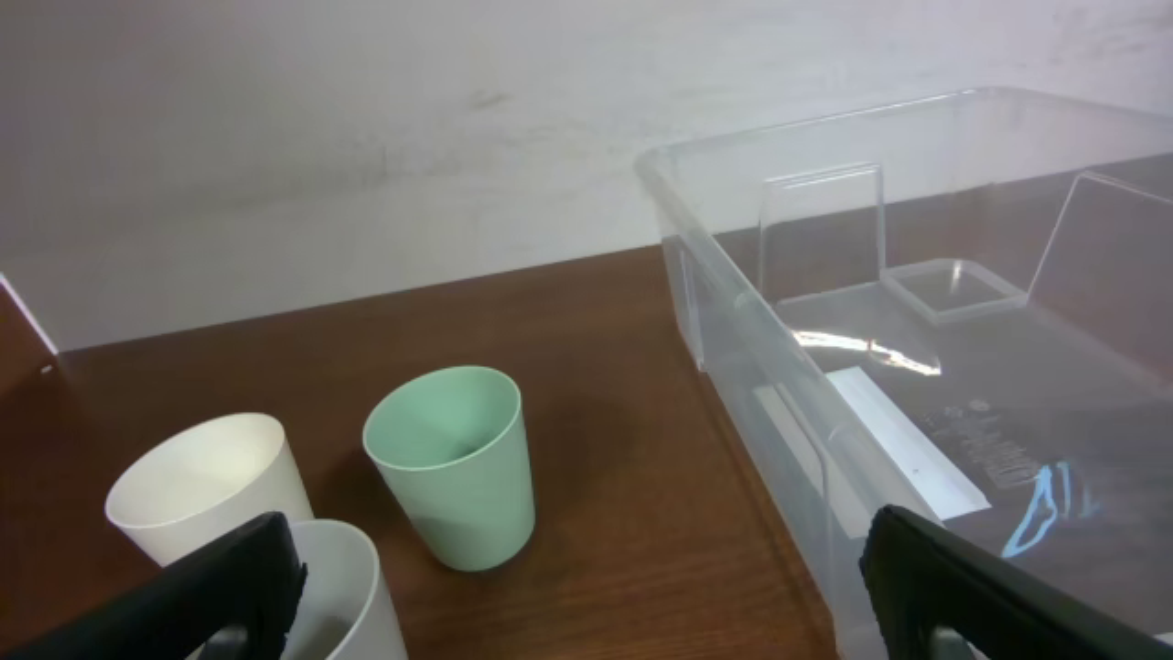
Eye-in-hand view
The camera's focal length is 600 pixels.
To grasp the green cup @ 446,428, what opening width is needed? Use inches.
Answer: It measures about 2.6 in.
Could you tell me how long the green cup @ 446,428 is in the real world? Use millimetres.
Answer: Around 103 mm, longest side.
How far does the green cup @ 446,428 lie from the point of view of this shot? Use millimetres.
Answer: Roughly 330 mm from the viewpoint.
